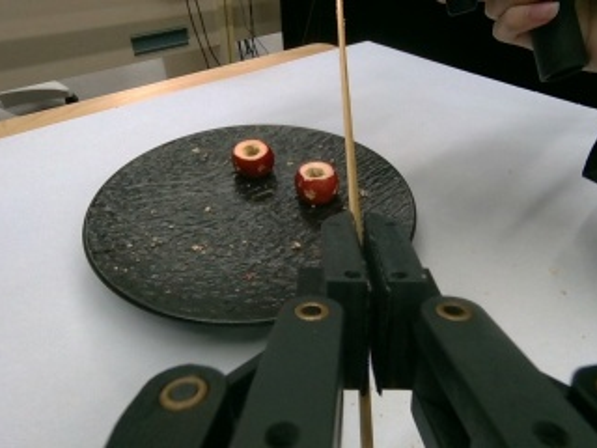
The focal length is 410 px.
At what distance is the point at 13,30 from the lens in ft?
3.909

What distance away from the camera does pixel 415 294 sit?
7.6 cm

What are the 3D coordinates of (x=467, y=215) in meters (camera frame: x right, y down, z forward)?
(0.124, -0.006, 0.290)

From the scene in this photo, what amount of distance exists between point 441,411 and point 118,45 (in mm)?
1530

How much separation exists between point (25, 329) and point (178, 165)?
146 mm

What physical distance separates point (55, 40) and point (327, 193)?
1.347m

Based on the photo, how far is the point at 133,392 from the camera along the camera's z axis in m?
0.188

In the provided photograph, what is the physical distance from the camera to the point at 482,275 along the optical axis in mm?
244

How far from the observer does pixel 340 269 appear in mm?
82

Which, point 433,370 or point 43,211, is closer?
point 433,370

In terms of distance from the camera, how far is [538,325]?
214 millimetres

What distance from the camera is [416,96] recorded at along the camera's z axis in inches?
18.39

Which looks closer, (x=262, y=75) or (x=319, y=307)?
(x=319, y=307)

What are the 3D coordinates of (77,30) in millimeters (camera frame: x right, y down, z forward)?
(-675, -593, 1257)

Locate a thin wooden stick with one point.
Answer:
(346, 120)

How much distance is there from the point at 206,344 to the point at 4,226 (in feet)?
0.585

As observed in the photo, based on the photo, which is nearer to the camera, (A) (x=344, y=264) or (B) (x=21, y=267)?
(A) (x=344, y=264)

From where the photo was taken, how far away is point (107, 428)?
0.175 metres
